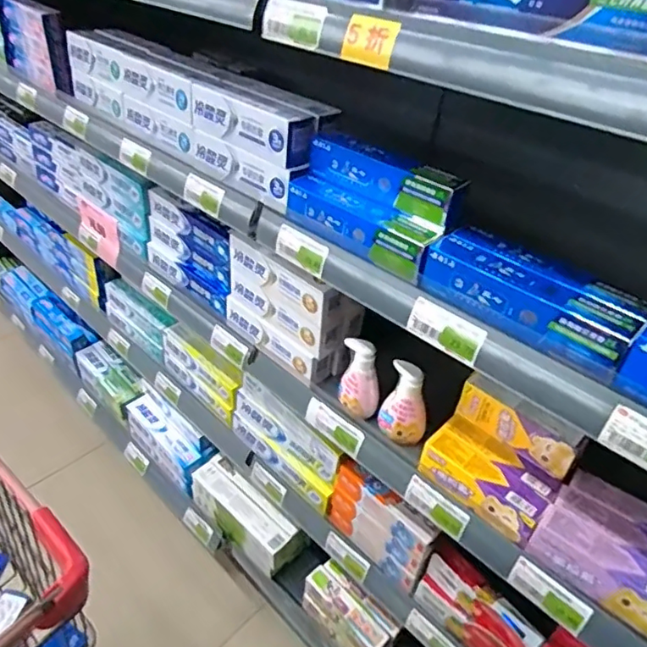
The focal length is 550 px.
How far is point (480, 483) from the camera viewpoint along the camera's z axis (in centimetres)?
65.4

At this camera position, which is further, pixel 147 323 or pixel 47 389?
pixel 47 389

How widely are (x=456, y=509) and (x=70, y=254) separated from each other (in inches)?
38.76

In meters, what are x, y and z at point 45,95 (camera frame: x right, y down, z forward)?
(-0.523, -0.429, 0.982)

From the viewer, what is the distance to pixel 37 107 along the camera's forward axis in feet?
3.364

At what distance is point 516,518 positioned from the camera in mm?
641

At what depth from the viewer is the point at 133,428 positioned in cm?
120.2

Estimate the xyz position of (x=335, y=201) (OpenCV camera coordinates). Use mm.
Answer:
(13, -144, 638)

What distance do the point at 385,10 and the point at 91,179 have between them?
0.733 m

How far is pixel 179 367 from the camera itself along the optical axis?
109.0 cm

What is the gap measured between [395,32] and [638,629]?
2.033 feet

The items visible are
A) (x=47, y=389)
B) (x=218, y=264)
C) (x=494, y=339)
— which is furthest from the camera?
(x=47, y=389)

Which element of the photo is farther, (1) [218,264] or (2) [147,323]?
(2) [147,323]

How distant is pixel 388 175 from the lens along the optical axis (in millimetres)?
603

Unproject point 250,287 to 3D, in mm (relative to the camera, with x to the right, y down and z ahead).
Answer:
(-109, -55, 807)

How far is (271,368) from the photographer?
895 mm

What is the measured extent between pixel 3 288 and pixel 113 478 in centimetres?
61.4

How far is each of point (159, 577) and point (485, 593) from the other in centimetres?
72.3

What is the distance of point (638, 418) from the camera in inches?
18.90

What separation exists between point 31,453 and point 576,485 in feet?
4.014

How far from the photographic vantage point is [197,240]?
87.5cm

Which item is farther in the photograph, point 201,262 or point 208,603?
point 208,603

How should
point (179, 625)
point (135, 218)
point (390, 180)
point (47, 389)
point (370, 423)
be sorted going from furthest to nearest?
point (47, 389), point (179, 625), point (135, 218), point (370, 423), point (390, 180)
